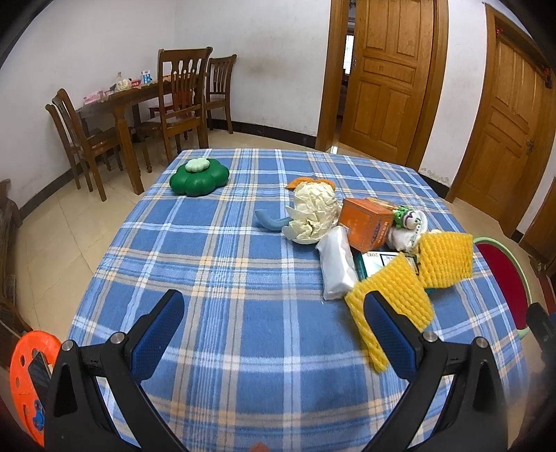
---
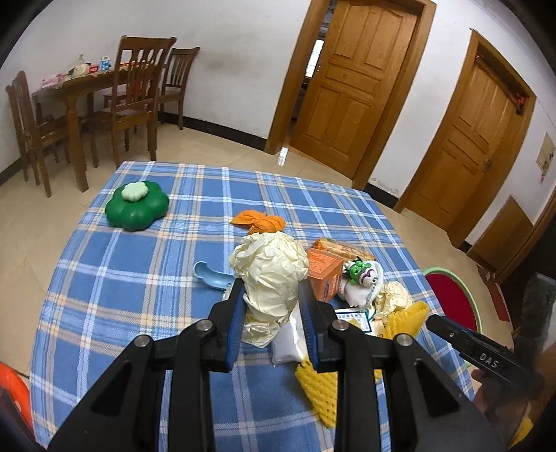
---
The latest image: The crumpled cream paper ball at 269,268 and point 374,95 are 2028 millimetres apart.
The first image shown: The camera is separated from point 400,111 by 1488 millimetres.
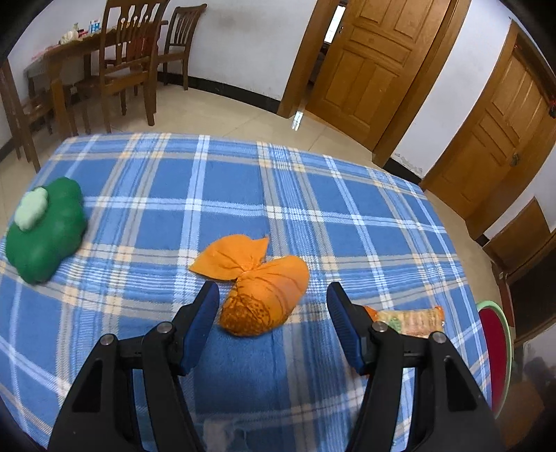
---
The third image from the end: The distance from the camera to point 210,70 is 1820 millimetres.
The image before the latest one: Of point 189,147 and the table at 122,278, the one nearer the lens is the table at 122,278.
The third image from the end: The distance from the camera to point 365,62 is 1434 millimetres.
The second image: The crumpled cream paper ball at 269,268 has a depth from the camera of 104 millimetres.
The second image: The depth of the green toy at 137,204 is 233 millimetres.
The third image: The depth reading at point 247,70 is 1414 millimetres.
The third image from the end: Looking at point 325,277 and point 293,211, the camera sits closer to point 325,277.
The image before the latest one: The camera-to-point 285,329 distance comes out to 170 millimetres.
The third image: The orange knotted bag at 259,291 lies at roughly 108 millimetres from the camera.
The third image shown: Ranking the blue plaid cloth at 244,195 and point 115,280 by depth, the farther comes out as the blue plaid cloth at 244,195.
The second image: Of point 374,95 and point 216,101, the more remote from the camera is point 216,101.
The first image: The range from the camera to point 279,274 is 208 millimetres.
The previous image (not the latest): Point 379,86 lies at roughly 1395 millimetres from the camera.
